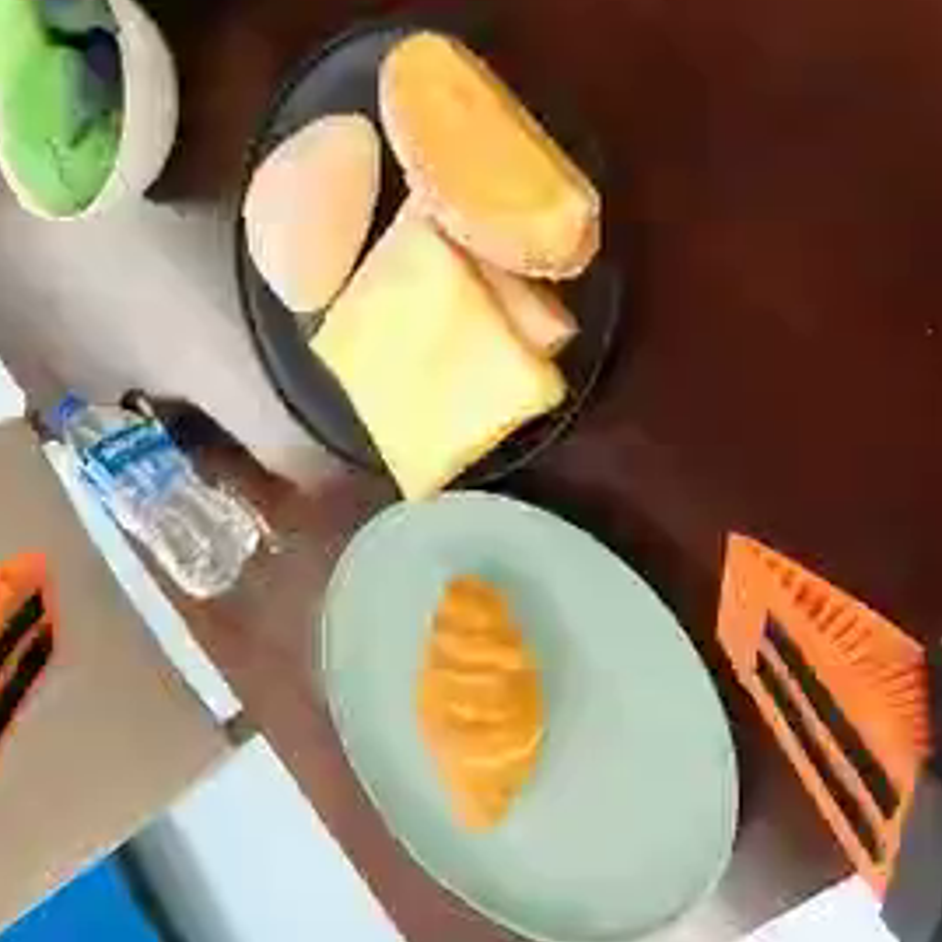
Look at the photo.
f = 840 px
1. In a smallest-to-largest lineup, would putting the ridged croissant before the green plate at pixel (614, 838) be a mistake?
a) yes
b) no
b) no
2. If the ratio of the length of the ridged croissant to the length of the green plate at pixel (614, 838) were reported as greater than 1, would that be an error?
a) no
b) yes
b) yes
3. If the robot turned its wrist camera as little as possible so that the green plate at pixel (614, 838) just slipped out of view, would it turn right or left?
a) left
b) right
a) left
